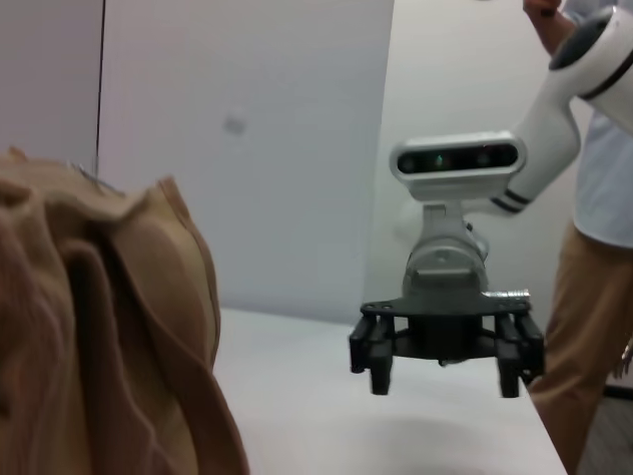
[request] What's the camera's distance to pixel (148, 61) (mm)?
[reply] 883
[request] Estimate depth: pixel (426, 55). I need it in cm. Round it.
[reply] 184
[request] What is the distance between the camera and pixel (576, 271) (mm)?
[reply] 1158
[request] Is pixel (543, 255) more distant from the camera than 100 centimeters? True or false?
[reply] True.
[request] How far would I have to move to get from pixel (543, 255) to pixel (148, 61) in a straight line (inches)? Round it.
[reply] 57
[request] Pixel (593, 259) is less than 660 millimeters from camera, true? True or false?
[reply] False.
